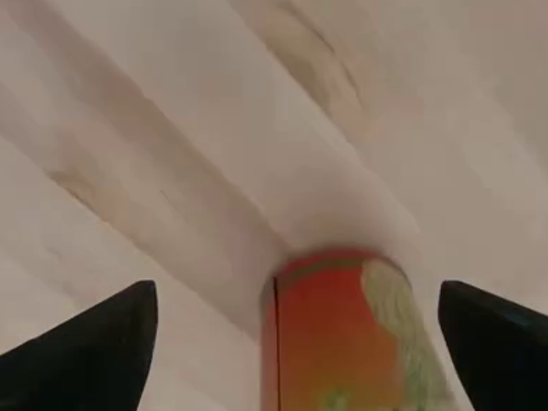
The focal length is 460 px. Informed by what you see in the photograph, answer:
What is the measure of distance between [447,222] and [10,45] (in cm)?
16.2

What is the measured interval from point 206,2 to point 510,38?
9.3 cm

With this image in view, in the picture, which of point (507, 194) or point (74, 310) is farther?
point (74, 310)

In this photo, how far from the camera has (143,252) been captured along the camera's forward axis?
0.182 metres

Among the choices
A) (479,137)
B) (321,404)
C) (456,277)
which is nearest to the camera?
(321,404)

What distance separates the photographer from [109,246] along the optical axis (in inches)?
7.14

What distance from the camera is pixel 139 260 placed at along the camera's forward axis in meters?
0.184

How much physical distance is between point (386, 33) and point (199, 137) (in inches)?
2.70

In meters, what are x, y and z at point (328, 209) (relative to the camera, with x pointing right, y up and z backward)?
(0.020, -0.002, -0.172)

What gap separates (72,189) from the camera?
6.65 inches

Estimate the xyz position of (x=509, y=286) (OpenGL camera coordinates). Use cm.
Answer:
(9.5, -3.3, -18.7)

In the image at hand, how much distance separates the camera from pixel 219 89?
0.493 feet

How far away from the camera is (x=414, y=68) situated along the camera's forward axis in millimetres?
147

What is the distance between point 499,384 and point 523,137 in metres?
0.100

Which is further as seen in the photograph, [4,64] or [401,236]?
[401,236]

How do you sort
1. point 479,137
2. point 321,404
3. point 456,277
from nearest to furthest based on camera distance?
point 321,404, point 479,137, point 456,277

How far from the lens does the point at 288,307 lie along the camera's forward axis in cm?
16.9

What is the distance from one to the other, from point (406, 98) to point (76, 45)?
0.106m

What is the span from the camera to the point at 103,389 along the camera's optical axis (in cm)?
7.5

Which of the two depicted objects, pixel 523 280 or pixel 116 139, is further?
pixel 523 280

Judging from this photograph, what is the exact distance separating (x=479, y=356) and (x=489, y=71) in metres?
0.095

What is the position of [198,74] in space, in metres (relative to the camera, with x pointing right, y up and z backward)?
(-0.024, 0.042, -0.148)

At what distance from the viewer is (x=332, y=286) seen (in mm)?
168
